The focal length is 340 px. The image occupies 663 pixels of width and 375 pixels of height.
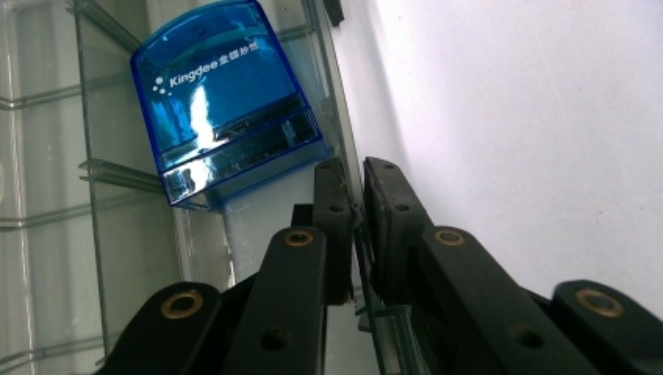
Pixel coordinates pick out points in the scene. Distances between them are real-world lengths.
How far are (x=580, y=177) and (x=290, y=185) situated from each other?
0.10m

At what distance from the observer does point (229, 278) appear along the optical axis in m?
0.12

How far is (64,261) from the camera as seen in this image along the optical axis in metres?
0.13

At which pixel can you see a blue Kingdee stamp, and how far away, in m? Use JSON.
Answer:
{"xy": [222, 100], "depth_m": 0.102}

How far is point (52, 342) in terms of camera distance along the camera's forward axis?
123 mm

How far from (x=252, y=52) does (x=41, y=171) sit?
101 mm

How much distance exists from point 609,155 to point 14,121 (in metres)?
0.22

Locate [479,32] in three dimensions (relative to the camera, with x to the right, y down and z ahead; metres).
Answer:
(0.053, -0.056, 0.120)

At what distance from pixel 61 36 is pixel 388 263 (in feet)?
0.53

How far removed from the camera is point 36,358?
122 millimetres

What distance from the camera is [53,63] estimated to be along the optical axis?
0.14 meters

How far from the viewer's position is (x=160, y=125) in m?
0.10

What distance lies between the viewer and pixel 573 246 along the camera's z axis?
108 millimetres

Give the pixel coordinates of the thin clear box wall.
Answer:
[332, 117]

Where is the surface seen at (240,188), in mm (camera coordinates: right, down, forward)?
(-30, 0, 111)

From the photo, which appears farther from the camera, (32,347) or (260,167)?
(32,347)

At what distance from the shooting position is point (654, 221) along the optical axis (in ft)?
0.35

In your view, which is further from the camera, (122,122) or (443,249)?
(122,122)

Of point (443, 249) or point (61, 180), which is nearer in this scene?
point (443, 249)
